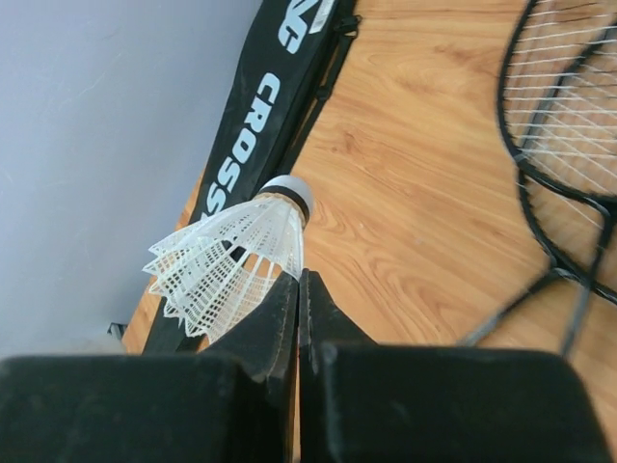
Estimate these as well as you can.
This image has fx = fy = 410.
> Determine whether the spot at pixel (491, 156) is positioned at a distance of less than 0.4 m from the camera. Reply YES or NO.
YES.
> farther from camera: the spot at pixel (426, 166) or the spot at pixel (158, 138)? Tell me briefly.
The spot at pixel (158, 138), I'd say.
> What's the depth of the spot at pixel (491, 160) in this frame? Round it. Tell me briefly.
Roughly 0.32 m from the viewpoint.
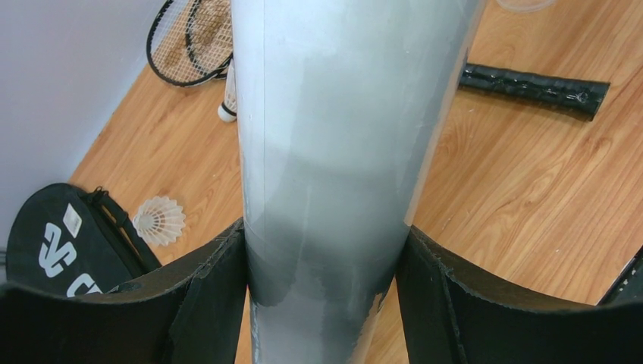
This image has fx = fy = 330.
> Determine whether the spot at pixel (561, 155) is positioned at a distance of less than 0.16 m from the camera. Reply YES or NO.
NO.
> farther from camera: the spot at pixel (201, 29) or the spot at pixel (456, 218)? Tell me briefly.
The spot at pixel (201, 29), I'd say.
> What's the depth of the spot at pixel (498, 182) in this frame? Round it. Tell me briefly.
Roughly 0.28 m from the viewpoint.
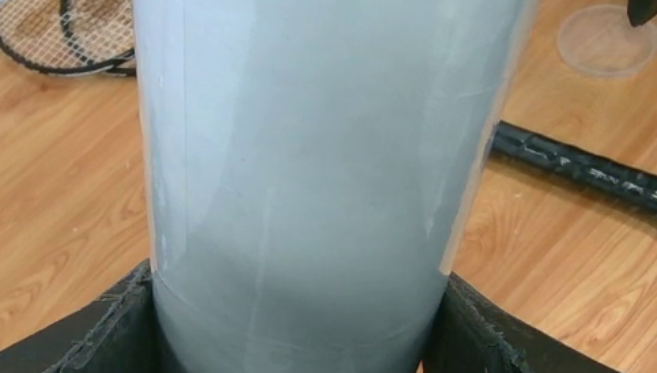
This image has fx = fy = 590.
> Determine whether the spot at pixel (167, 51) is positioned at a distance of less than 0.1 m from the camera. Reply YES or NO.
YES.
> farther from camera: the spot at pixel (612, 158) or the spot at pixel (104, 195)? Tell me briefly.
The spot at pixel (104, 195), I'd say.
> What's the depth of the spot at pixel (571, 63) in this frame? Round it. Tell me briefly.
Roughly 0.43 m from the viewpoint.
